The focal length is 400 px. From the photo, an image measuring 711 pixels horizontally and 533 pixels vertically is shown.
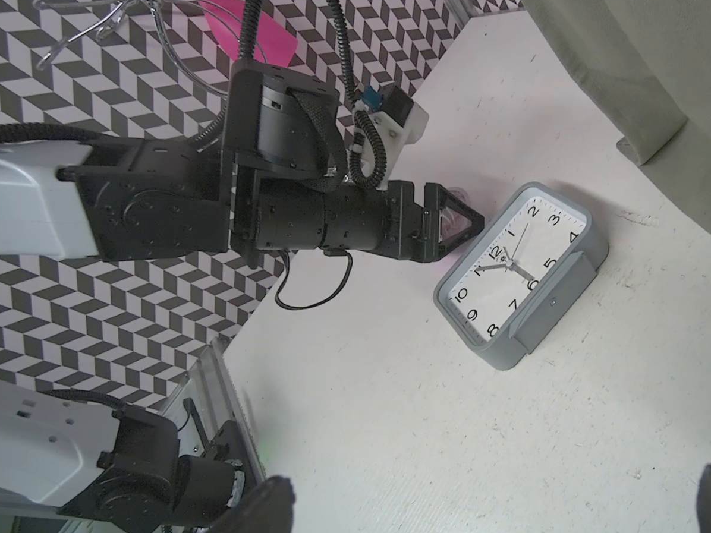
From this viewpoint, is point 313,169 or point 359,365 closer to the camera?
point 313,169

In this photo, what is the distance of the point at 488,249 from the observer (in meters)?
0.348

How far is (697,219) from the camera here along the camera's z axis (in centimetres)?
24.4

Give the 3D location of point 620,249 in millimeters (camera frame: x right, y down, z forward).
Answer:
(212, -13, 282)

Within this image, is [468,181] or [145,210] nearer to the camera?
[145,210]

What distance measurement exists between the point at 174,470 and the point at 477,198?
38.5 cm

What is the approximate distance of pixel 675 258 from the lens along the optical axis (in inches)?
9.81

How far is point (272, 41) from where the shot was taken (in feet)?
2.022

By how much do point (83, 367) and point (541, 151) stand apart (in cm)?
67.1

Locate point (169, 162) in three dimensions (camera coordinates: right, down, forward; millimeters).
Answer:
(-114, -62, 291)

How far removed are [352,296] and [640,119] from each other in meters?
0.349

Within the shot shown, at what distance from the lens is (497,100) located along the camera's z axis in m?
0.496

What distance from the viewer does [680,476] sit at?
0.644 ft

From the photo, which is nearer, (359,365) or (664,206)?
(664,206)

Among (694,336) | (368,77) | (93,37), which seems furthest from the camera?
(368,77)

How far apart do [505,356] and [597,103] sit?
202 millimetres

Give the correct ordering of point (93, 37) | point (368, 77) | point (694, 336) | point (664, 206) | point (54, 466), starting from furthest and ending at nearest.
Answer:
point (368, 77) > point (93, 37) > point (54, 466) > point (664, 206) > point (694, 336)

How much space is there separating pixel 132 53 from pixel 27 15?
93mm

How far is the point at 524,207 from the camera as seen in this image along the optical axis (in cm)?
33.8

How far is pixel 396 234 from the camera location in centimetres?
36.0

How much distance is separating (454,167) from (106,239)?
35.2cm

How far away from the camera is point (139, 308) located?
2.197 ft

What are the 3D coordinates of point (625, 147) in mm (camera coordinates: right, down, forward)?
(244, -101, 316)
